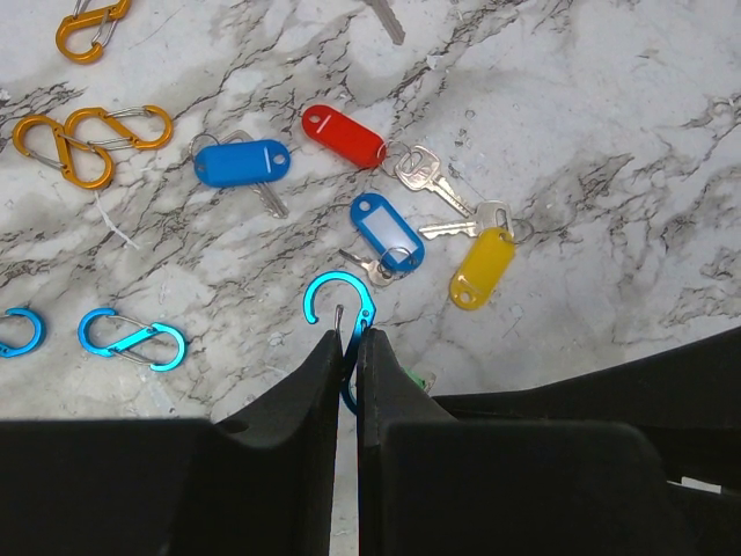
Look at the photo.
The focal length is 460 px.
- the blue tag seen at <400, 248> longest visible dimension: 0.049 m
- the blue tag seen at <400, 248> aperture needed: 0.021 m
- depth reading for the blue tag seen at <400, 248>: 0.236 m
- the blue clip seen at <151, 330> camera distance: 0.219 m
